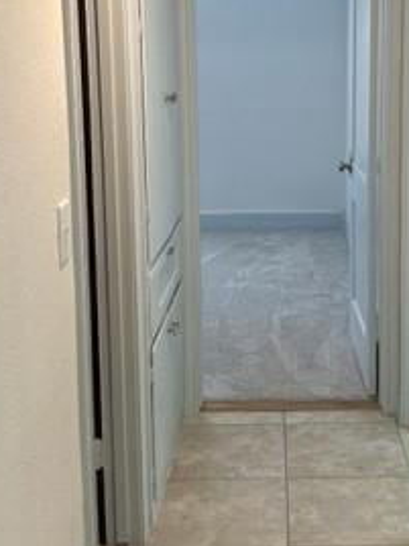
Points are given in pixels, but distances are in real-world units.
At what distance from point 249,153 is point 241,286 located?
4.89ft

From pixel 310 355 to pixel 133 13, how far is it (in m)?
2.30

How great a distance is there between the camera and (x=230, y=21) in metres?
6.36

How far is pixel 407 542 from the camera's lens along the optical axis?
9.69ft

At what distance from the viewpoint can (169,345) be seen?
3424mm

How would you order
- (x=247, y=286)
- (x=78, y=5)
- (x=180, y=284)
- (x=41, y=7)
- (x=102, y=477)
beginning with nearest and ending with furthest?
1. (x=41, y=7)
2. (x=78, y=5)
3. (x=102, y=477)
4. (x=180, y=284)
5. (x=247, y=286)

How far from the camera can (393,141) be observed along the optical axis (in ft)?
11.3

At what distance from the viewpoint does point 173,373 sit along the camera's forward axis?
3.54 metres

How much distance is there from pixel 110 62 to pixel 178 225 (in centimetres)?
111

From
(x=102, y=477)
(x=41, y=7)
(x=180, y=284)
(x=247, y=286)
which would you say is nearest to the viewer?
(x=41, y=7)

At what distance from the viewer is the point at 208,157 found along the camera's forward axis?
6653 mm

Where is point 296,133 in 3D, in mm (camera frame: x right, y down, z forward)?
(686, -1047, 6538)

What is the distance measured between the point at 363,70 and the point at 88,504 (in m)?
2.31

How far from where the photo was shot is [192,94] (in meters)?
3.58

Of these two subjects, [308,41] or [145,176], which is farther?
[308,41]

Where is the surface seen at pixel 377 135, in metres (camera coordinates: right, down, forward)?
(0.70, -0.56, 3.52)

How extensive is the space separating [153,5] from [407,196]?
1.26 meters

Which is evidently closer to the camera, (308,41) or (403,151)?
(403,151)

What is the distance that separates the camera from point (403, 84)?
10.9 ft

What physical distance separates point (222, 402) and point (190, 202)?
2.98 ft

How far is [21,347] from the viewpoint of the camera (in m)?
1.63

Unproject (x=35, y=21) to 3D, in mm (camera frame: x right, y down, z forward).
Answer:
(-321, -477, 1651)
